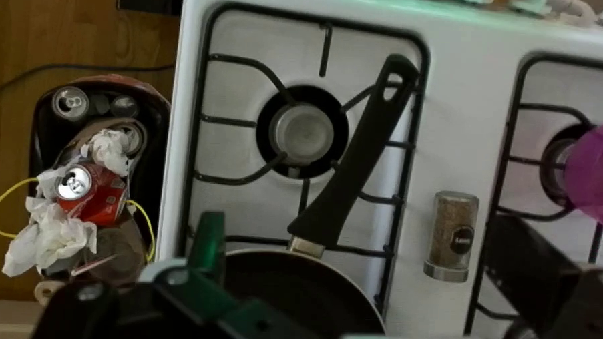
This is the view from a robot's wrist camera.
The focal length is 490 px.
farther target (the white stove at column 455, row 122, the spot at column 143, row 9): the spot at column 143, row 9
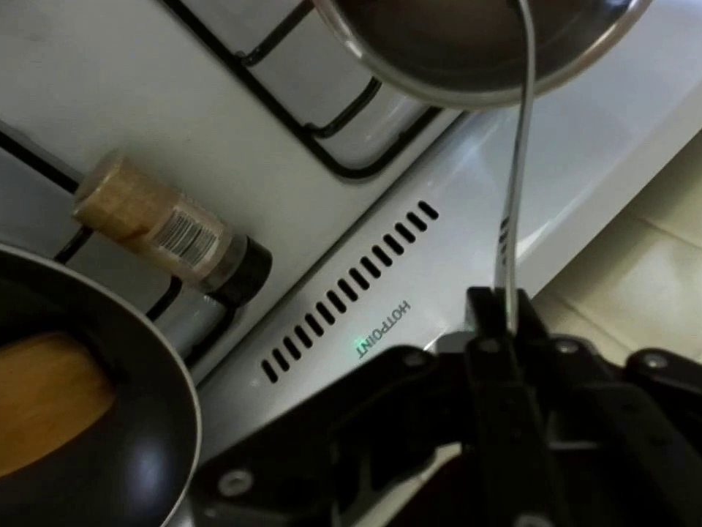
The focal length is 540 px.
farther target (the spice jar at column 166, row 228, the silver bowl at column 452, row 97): the spice jar
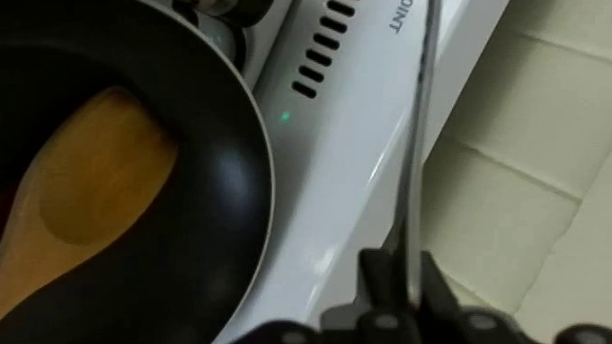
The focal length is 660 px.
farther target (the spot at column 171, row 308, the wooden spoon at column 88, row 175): the spot at column 171, row 308
